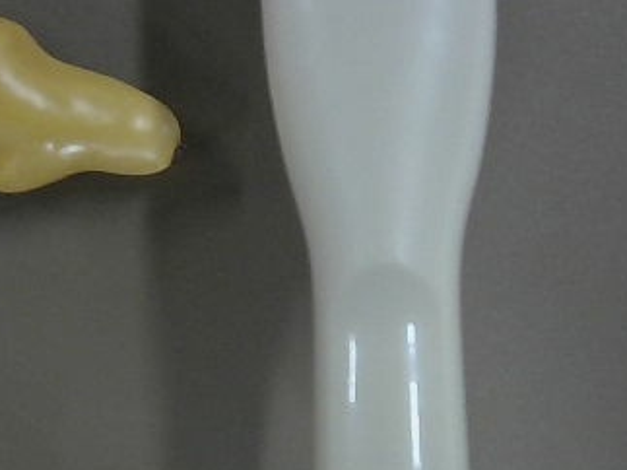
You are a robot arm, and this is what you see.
Out of the spot at (197, 276) and the spot at (400, 82), which one is the farther away? -> The spot at (197, 276).
Find the depth of the spot at (445, 67). -> Approx. 5.5 inches.
What distance is the spot at (294, 338) from the camera at? -> Approx. 8.7 inches.
Give me the depth of the spot at (536, 47). -> Approx. 8.5 inches.
